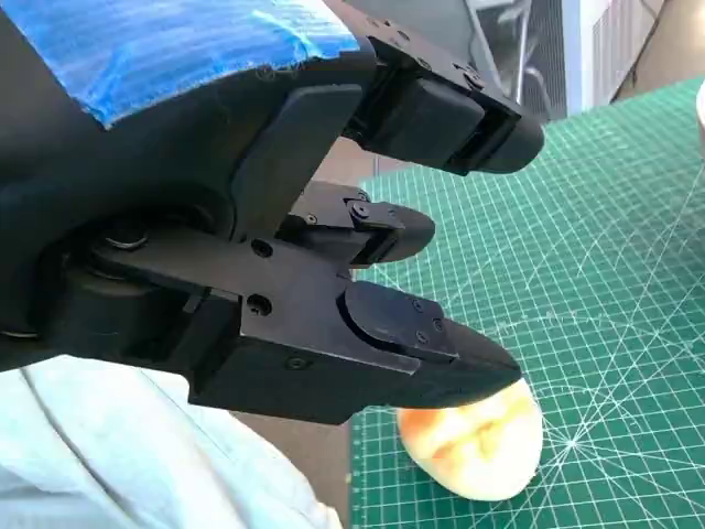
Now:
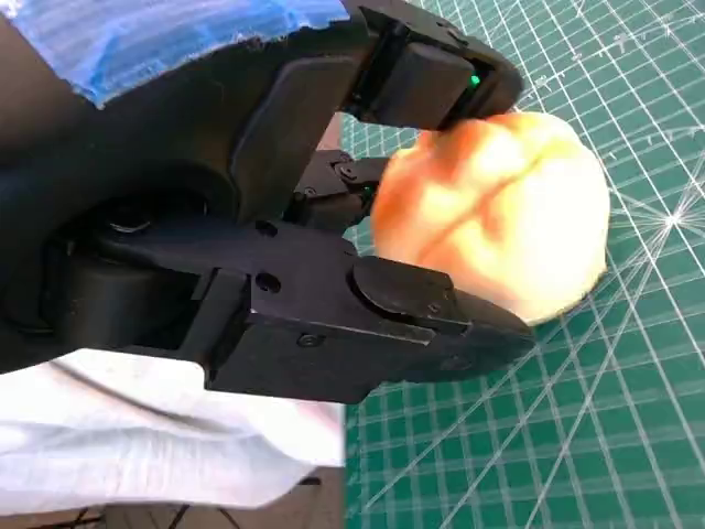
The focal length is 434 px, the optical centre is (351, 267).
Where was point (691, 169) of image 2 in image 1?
[583, 413]
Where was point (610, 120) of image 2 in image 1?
[541, 368]
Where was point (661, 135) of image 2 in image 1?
[568, 387]
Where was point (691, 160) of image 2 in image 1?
[583, 407]
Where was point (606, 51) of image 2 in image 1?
[541, 321]
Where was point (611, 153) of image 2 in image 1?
[541, 390]
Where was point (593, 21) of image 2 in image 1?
[535, 297]
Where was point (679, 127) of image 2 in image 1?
[577, 386]
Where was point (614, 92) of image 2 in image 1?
[544, 350]
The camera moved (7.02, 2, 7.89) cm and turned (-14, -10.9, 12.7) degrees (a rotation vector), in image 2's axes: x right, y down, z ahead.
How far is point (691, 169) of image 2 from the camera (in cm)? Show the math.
In image 1: (583, 413)
Lens distortion: small
Without the rotation = (583, 413) rotated by (14, 10.9, -12.7) degrees = (708, 246)
Disparity in y = 246 - 169 = 77 px
Pixels from centre = 246 - 267 = -21 px
Depth = (focal length × move down - pixels from centre × move ahead) / disparity = (434 × 2 - (-21) × 7.89) / 77 = (868 - (-165.69)) / 77 = 1033.69 / 77 = 13.4 cm
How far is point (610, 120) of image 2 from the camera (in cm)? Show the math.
In image 1: (541, 368)
Lens distortion: small
Without the rotation = (541, 368) rotated by (14, 10.9, -12.7) degrees = (653, 208)
Disparity in y = 208 - 120 = 88 px
Pixels from centre = 208 - 267 = -59 px
Depth = (focal length × move down - pixels from centre × move ahead) / disparity = (434 × 2 - (-59) × 7.89) / 88 = (868 - (-465.51)) / 88 = 1333.51 / 88 = 15.2 cm
